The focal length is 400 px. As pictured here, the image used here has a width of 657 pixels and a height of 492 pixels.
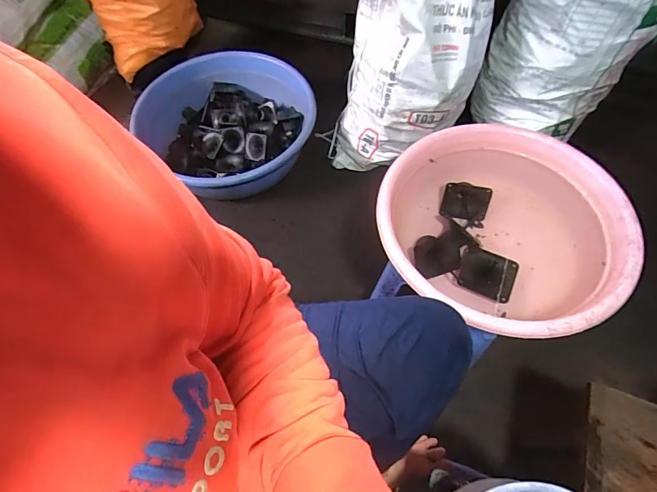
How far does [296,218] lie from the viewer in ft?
5.018

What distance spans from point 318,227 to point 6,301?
1387 millimetres

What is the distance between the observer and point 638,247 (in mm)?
676

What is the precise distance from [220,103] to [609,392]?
150.4 centimetres

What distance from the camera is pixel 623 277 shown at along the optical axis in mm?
642

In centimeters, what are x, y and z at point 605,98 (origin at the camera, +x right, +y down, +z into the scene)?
(89.2, -47.7, 132.1)

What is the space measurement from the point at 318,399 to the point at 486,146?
705 mm

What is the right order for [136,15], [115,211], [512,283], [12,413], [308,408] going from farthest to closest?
[136,15] > [512,283] > [308,408] > [115,211] > [12,413]

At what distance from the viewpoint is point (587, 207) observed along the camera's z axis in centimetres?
74.9

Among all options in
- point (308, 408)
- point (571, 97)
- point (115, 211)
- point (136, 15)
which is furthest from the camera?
point (136, 15)

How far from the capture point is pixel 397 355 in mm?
450

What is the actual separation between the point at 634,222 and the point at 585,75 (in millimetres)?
720

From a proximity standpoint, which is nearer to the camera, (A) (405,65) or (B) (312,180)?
(A) (405,65)

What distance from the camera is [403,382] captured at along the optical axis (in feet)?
1.473

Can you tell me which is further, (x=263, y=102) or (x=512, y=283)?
(x=263, y=102)

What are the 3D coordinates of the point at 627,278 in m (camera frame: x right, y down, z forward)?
(0.468, 0.052, 0.640)

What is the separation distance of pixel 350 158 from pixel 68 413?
142.5 centimetres

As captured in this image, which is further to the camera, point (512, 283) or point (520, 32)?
point (520, 32)

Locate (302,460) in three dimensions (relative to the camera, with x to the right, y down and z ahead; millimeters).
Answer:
(-15, 128, 235)

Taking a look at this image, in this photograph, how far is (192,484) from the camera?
0.186 m

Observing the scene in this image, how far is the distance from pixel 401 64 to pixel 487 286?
723 millimetres

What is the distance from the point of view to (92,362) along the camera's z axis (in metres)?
0.160

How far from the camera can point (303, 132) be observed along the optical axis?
1380mm
